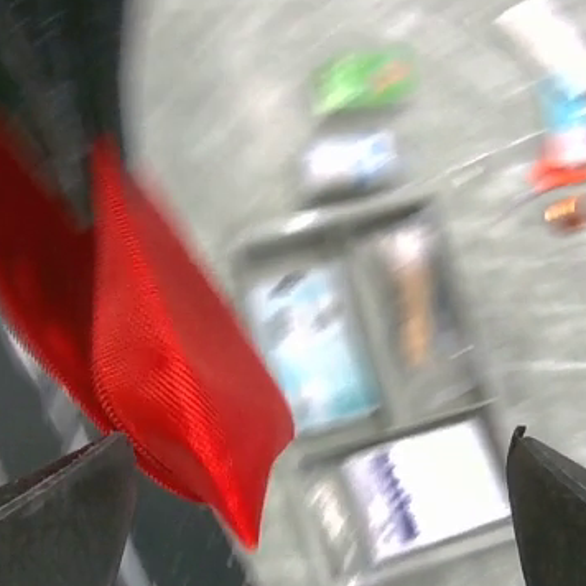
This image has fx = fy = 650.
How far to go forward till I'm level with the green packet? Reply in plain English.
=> Estimated 13.9 in.
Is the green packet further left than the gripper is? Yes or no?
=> no
